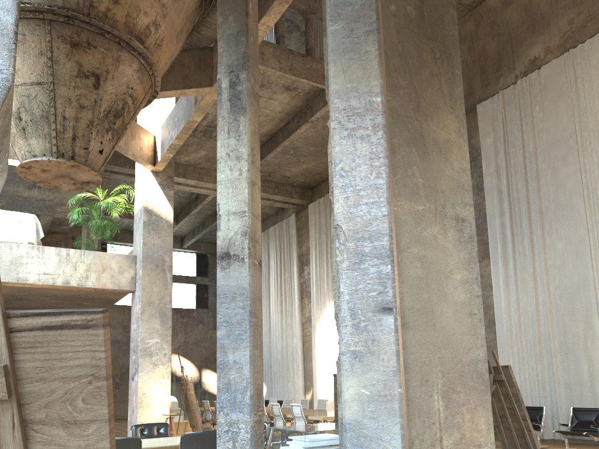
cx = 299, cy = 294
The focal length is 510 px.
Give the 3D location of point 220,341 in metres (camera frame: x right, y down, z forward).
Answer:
(-0.68, 0.41, 4.44)

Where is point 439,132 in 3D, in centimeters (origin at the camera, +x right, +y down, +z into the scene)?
(120, -138, 440)

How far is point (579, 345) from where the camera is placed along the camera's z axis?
431 inches

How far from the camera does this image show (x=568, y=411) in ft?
36.3

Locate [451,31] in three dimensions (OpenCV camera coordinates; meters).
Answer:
(1.39, -2.41, 4.72)

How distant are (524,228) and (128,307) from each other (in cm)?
1975

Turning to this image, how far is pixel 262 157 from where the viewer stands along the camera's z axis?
17100 millimetres

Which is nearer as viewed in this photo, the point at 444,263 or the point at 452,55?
the point at 444,263

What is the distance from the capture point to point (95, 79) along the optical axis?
5.09 meters

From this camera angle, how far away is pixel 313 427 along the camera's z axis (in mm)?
23830

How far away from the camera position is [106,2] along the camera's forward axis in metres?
4.94

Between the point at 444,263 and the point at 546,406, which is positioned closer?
the point at 444,263

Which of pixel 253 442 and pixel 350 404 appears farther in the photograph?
pixel 253 442

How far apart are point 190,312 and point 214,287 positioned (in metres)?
2.02

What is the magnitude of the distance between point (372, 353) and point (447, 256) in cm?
174

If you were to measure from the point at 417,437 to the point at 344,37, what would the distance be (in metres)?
2.74

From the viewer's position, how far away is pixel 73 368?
73cm

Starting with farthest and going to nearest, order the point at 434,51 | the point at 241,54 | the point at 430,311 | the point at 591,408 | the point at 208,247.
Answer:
the point at 208,247 > the point at 591,408 > the point at 241,54 > the point at 434,51 > the point at 430,311

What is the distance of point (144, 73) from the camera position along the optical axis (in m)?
5.56

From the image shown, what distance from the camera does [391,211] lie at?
2.96m

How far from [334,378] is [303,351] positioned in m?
14.9

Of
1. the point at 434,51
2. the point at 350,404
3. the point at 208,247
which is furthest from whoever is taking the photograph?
the point at 208,247

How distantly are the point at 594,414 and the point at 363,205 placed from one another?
9.13 metres
